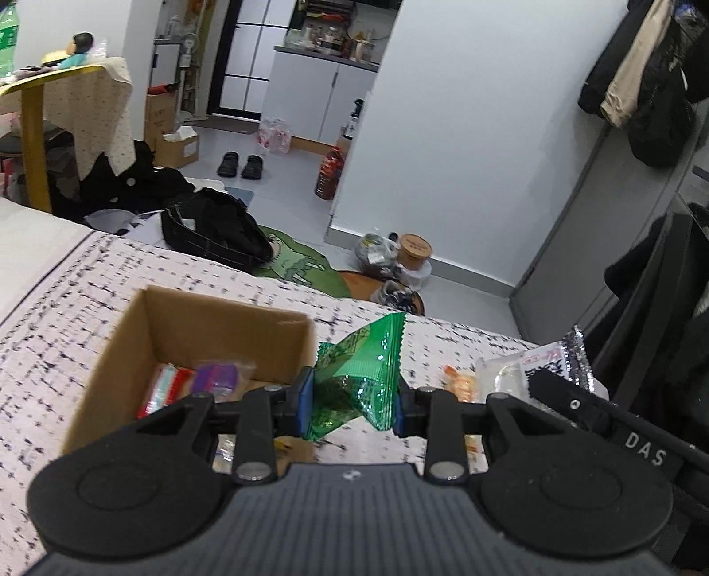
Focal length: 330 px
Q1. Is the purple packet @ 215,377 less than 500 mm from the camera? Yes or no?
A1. yes

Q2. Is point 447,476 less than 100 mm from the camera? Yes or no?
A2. yes

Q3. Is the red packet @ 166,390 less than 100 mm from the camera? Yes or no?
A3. no

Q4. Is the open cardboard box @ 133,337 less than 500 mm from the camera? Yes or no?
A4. yes

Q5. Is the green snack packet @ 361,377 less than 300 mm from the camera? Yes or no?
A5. yes

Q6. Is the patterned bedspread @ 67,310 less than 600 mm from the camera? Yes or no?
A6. yes

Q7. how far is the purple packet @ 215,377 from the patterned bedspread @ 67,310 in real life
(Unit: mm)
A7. 234 mm

